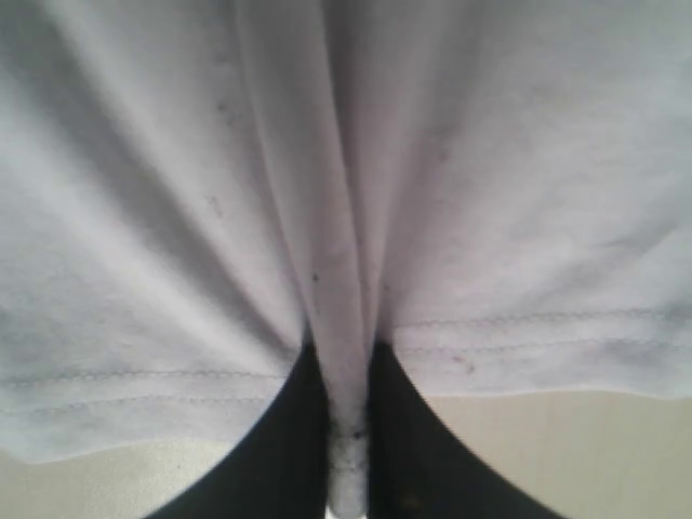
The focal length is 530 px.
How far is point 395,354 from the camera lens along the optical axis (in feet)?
0.399

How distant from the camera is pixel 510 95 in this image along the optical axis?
97 millimetres

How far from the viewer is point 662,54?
96mm

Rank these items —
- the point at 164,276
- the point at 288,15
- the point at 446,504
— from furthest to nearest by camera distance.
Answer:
the point at 164,276 → the point at 288,15 → the point at 446,504

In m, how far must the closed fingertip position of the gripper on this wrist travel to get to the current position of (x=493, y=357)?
0.035

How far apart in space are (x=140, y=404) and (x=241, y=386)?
0.076 ft

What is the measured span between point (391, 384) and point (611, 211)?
0.057 metres

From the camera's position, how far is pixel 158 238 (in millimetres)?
104

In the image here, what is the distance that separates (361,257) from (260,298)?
0.076 feet

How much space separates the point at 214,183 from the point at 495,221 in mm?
56

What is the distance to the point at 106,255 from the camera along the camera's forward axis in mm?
105

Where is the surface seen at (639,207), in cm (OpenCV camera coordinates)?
(6.0, -0.6, 10.9)

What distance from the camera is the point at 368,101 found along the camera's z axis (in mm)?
95

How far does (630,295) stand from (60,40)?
122 mm

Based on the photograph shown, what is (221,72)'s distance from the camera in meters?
0.092

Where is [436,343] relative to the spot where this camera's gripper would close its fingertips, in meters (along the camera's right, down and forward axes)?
(0.021, -0.008, 0.001)

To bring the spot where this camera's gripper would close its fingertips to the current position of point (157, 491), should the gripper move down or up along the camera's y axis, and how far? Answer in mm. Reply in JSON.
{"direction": "down", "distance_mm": 30}

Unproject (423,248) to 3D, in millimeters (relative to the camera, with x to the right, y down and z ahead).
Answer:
(16, 2, 110)

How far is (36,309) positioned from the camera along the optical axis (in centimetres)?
11.0

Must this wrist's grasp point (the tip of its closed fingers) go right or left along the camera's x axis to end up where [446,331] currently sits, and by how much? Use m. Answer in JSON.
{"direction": "right", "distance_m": 0.023}

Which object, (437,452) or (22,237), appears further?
(22,237)

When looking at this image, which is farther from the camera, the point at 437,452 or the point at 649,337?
the point at 649,337

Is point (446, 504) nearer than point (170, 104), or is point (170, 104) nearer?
point (446, 504)

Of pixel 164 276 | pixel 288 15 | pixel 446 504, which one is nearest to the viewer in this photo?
pixel 446 504

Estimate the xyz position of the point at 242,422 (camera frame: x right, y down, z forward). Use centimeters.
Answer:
(-2.3, 4.2, 12.4)

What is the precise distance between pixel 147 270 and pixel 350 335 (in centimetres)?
4.3

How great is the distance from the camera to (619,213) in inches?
4.30
